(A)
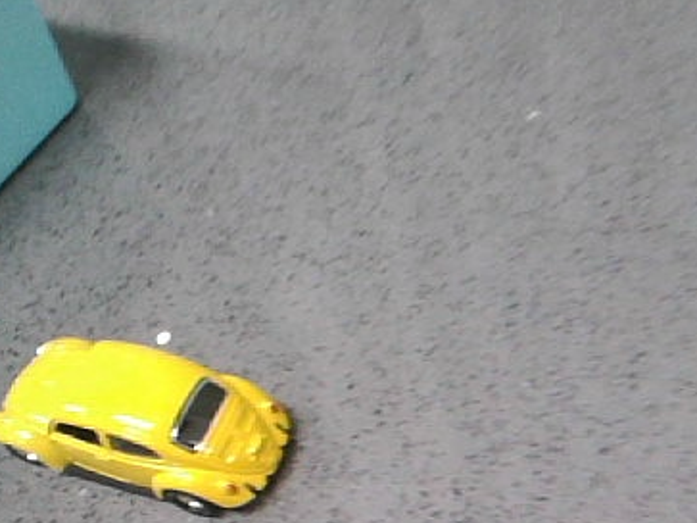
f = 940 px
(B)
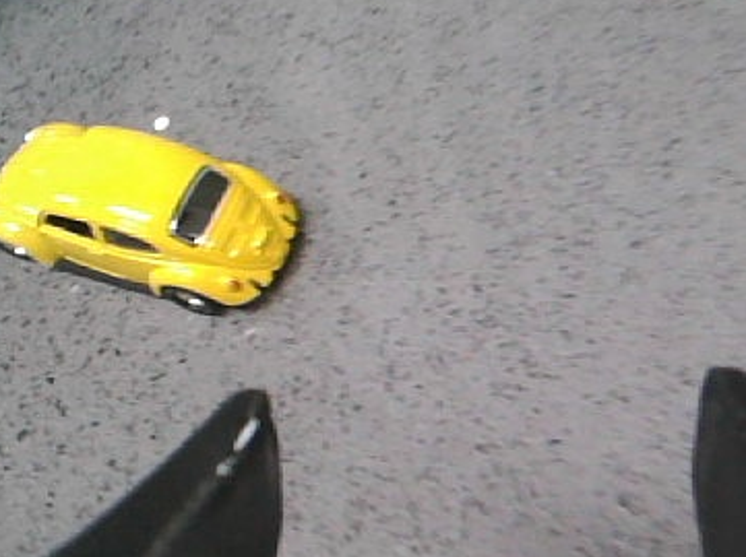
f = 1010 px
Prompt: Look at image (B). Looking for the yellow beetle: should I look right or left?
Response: Left.

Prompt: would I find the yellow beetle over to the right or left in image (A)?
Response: Left.

